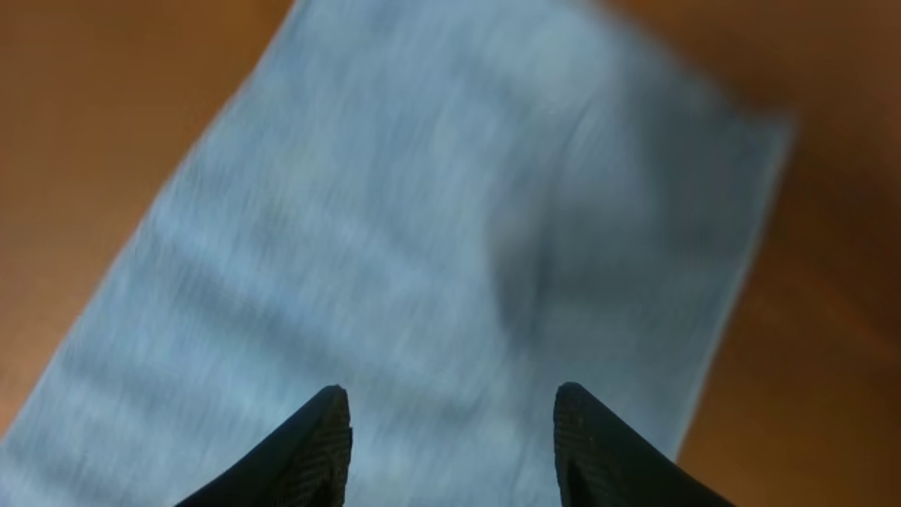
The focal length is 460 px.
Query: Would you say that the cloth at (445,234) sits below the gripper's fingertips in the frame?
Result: No
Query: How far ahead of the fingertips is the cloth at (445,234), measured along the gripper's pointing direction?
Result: Approximately 10.6 cm
